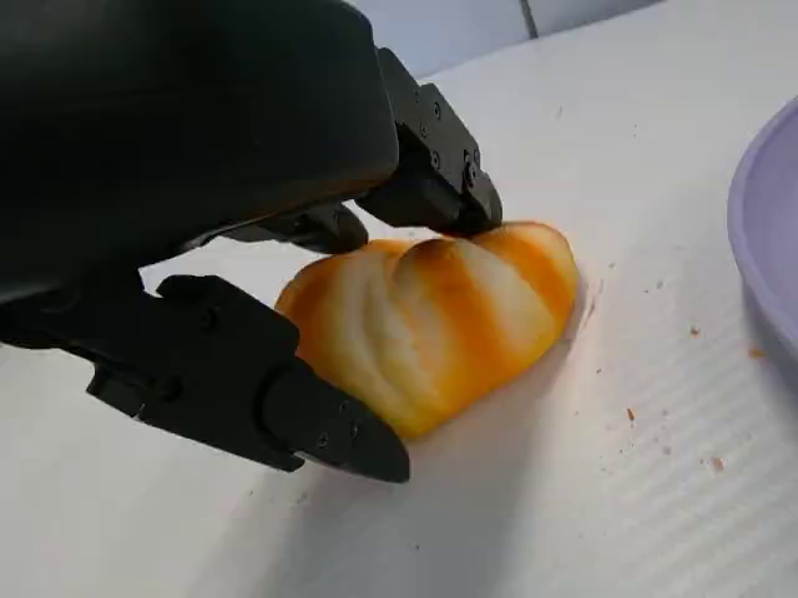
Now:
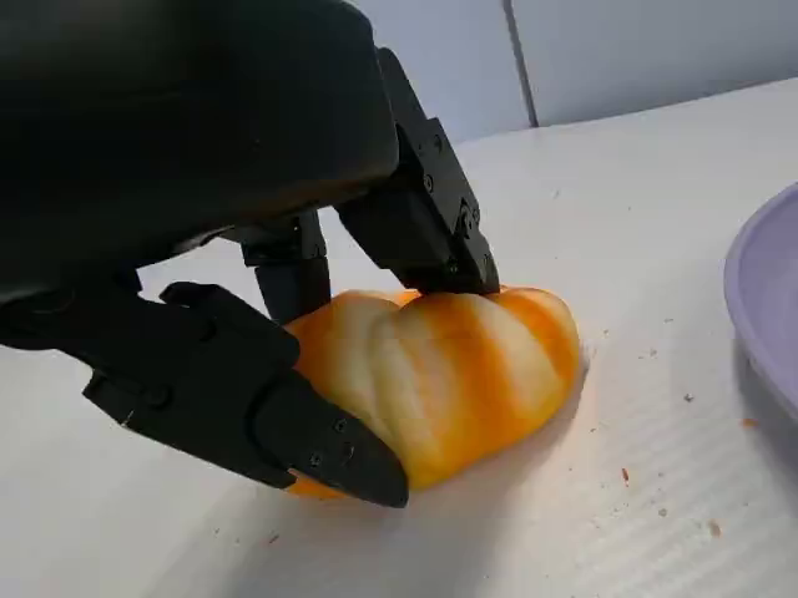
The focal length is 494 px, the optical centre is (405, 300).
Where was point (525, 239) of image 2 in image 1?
[526, 171]
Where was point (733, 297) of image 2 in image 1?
[737, 227]
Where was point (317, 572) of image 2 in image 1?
[344, 526]
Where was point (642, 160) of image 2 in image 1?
[649, 66]
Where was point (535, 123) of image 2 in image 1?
[534, 34]
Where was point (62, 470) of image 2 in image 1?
[107, 443]
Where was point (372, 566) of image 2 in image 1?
[393, 517]
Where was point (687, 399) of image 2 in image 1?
[694, 332]
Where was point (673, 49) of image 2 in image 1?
out of view
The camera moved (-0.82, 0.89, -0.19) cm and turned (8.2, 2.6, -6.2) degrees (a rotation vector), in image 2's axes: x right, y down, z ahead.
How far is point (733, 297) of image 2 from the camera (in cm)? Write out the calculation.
In image 1: (737, 227)
Lens distortion: small
Without the rotation = (737, 227) rotated by (-8.2, -2.6, 6.2) degrees = (706, 333)
Shift in y = 333 − 297 = 36 px
Pixels from centre = 333 − 300 = 33 px
Depth = (focal length × move down − pixels from centre × move ahead) / shift = (494 × 0.89 − 33 × (-0.19)) / 36 = (439.66 − (-6.27)) / 36 = 445.93 / 36 = 12.4 cm
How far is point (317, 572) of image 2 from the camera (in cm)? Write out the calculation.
In image 1: (344, 526)
Lens distortion: small
Without the rotation = (344, 526) rotated by (-8.2, -2.6, 6.2) degrees = (285, 610)
Shift in y = 610 − 572 = 38 px
Pixels from centre = 610 − 300 = 310 px
Depth = (focal length × move down − pixels from centre × move ahead) / shift = (494 × 0.89 − 310 × (-0.19)) / 38 = (439.66 − (-58.9)) / 38 = 498.56 / 38 = 13.1 cm
